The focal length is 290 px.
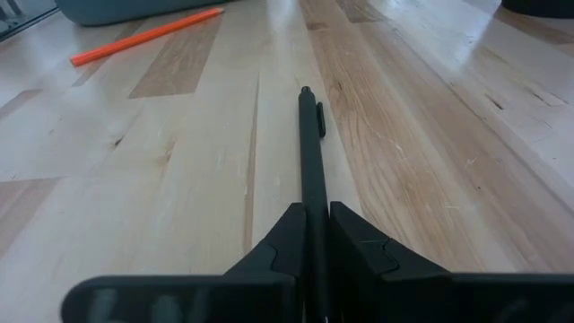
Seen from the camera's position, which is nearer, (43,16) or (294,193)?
(294,193)

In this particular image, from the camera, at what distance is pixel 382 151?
0.458 ft

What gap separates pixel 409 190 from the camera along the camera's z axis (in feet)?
0.397

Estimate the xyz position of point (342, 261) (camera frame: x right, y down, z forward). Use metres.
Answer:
(0.016, 0.029, 0.084)

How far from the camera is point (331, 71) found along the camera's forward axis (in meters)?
0.200

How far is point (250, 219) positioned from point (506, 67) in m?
0.194

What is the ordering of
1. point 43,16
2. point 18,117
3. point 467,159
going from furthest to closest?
1. point 43,16
2. point 18,117
3. point 467,159

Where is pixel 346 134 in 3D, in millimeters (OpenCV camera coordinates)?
(30, -15, 150)

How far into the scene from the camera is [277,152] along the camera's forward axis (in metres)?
0.144

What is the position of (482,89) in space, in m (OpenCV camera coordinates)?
(0.116, -0.044, 0.173)

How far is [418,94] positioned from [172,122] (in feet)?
0.476

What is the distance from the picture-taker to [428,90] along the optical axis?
17.6 cm

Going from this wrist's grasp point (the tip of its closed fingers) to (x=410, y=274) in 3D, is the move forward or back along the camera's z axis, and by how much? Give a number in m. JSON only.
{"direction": "back", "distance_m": 0.052}

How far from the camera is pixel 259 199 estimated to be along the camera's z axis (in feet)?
0.403

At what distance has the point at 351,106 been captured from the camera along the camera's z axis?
0.552 feet

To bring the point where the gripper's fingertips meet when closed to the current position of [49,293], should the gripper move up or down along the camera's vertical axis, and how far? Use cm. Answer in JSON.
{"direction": "down", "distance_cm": 2.6}

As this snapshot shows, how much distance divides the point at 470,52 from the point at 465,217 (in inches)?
6.07

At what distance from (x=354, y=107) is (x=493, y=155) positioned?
7.2 cm

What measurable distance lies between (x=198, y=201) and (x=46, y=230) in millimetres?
62

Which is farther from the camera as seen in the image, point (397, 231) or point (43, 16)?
point (43, 16)

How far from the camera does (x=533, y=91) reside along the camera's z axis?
6.59 inches

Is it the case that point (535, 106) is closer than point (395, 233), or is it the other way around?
point (395, 233)

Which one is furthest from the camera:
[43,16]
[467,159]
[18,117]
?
[43,16]

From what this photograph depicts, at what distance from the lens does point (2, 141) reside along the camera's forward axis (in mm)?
165

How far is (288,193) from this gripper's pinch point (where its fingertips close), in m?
0.019

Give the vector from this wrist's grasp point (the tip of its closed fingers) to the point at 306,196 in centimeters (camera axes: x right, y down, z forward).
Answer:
(-0.4, -0.6, 0.1)

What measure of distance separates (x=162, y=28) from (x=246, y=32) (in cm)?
8.4
